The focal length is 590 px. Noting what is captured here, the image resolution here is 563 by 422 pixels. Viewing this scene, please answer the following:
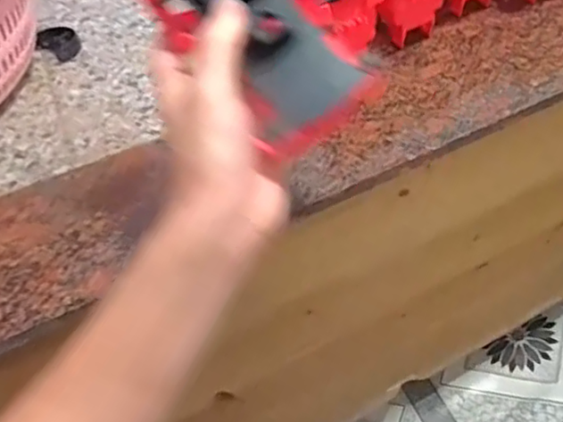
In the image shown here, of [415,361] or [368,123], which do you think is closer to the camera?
[368,123]

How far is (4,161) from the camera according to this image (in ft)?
1.771

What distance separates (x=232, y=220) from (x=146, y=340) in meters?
0.072

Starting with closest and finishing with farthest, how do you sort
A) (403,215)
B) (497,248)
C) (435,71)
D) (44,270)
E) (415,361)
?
(44,270) < (435,71) < (403,215) < (497,248) < (415,361)

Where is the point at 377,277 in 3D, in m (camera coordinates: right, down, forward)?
(0.114, 0.077, 0.682)

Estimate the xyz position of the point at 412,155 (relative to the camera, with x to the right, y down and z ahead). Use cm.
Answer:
(10.5, -4.4, 45.8)

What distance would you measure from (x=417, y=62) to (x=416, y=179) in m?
0.121

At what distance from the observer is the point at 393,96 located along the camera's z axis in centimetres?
50.5

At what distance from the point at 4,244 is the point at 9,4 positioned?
0.201 metres

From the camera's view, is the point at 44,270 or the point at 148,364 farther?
the point at 44,270

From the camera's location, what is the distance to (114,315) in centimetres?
31.5

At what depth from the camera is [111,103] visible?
57.2 cm

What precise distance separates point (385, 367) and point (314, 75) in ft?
1.957

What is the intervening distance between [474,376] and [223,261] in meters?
0.799

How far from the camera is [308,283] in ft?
2.049

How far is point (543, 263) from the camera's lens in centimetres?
82.9

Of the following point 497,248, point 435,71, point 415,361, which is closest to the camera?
point 435,71

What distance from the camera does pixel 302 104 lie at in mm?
318

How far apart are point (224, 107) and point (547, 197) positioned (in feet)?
1.794

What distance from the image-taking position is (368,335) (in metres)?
0.758

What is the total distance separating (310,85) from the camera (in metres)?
0.318

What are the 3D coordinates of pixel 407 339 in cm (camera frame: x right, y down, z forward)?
(17.3, 17.5, 79.6)

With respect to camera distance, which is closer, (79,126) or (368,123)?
(368,123)
